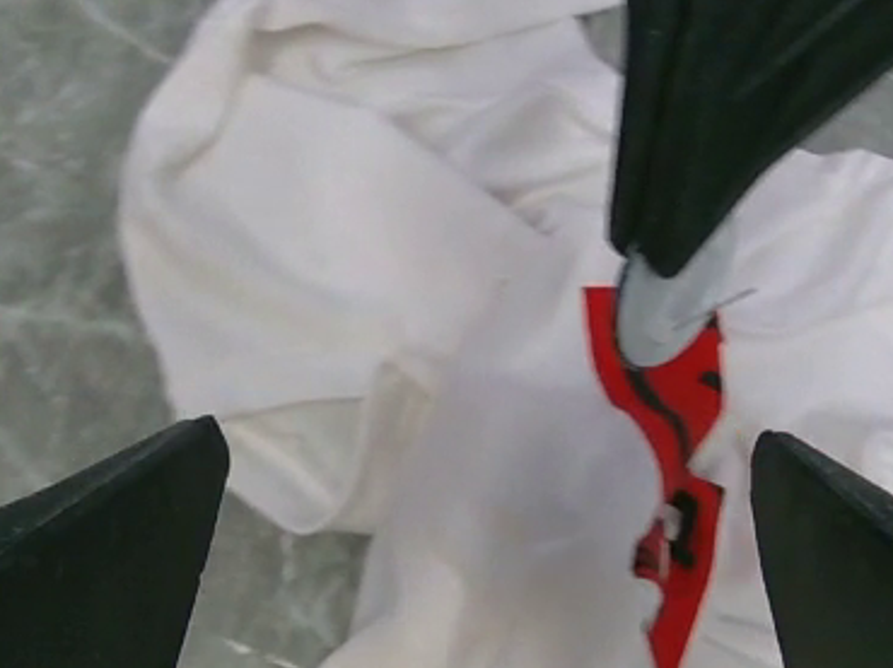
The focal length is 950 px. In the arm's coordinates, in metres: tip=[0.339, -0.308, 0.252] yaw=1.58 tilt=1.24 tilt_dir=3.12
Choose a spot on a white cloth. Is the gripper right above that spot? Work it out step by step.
White cloth: pixel (365, 186)
Spot straight below the gripper: (457, 560)
Offset right in the image ≈ -0.042 m
Offset up in the image ≈ 0.155 m
Image right, in the arm's axes = (cos(yaw), sin(yaw)) = (cos(1.58), sin(1.58)) = (-0.009, 1.000)
Image up, in the arm's axes = (-sin(yaw), cos(yaw)) = (-1.000, -0.009)
Move = offset right * image right + offset up * image up = -0.042 * (-0.009, 1.000) + 0.155 * (-1.000, -0.009) = (-0.155, -0.043) m
New position = tip + move = (0.339, -0.308) + (-0.155, -0.043) = (0.184, -0.351) m
Length of the move = sqrt((-0.155)^2 + (-0.043)^2) = 0.161 m
Lined up (within 0.02 m)? 0.161 >= 0.02, so no
